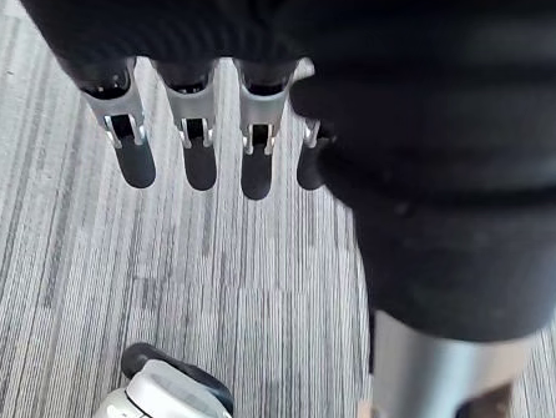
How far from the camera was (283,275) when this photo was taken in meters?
0.70

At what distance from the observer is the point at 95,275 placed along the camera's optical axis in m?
0.59

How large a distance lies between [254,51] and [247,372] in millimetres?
627

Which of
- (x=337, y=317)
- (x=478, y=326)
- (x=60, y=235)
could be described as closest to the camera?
(x=478, y=326)

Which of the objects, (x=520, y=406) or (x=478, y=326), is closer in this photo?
(x=478, y=326)

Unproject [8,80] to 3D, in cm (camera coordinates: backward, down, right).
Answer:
(-66.9, -22.9, -48.2)

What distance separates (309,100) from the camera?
54 millimetres

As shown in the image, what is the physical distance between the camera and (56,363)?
20.82 inches

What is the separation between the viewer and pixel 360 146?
5.1 centimetres

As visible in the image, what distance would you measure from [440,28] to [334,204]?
752mm

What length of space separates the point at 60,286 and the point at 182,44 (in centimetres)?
62.2

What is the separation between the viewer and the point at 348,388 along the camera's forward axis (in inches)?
25.82

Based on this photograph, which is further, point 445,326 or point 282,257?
point 282,257

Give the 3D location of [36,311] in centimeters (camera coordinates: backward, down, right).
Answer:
(-54.6, 15.7, -37.3)

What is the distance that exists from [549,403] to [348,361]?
438 mm

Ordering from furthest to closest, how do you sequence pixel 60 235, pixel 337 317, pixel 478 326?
pixel 337 317 > pixel 60 235 > pixel 478 326

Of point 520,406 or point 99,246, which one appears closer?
point 99,246

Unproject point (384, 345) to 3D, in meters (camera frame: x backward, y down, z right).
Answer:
(-0.065, 0.023, 0.018)

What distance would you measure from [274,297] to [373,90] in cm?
65.3

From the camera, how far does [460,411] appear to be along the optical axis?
0.07 meters

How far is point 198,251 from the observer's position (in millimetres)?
663

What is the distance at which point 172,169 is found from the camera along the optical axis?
2.317 ft

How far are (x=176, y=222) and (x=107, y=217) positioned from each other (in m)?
0.12
